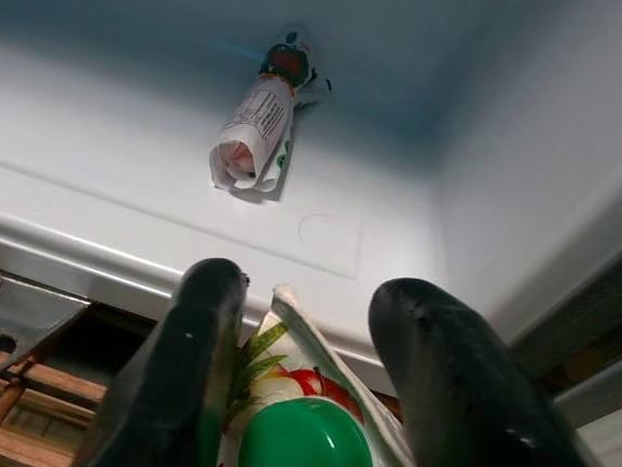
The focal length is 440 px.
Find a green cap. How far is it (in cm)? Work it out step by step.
Pixel: (304, 455)
Edge pixels: (239, 457), (371, 457)
Size in the image = 371 - 239 = 132 px
True size ≈ 2.7 cm
Depth = focal length · true size / size in the image = 440 · 2.7 / 132 = 9.0 cm
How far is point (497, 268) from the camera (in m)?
0.15
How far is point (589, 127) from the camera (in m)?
0.13
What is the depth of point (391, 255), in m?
0.20
